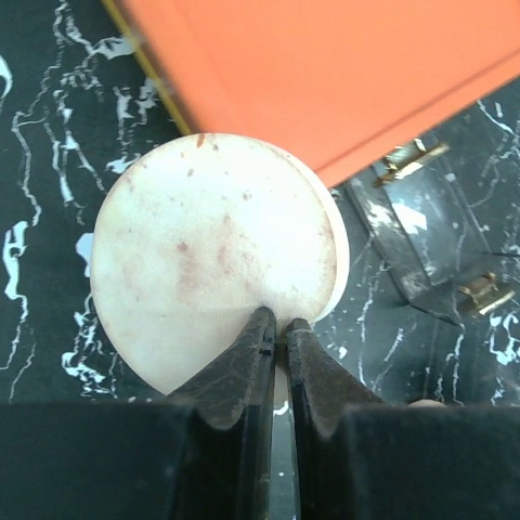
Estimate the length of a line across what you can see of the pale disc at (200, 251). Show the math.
True size ≈ 8.1 cm
Opposite edges: (95, 303), (327, 189)
Apparent size = √((327 - 95)² + (303 - 189)²) = 258 px
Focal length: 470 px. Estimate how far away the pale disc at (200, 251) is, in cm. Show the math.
Depth = focal length × true size / apparent size = 470 × 8.1 / 258 = 14.8 cm
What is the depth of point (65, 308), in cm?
31.7
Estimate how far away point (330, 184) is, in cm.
18.6
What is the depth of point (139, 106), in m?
0.32
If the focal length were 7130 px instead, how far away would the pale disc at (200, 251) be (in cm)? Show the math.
Depth = focal length × true size / apparent size = 7130 × 8.1 / 258 = 223.8 cm
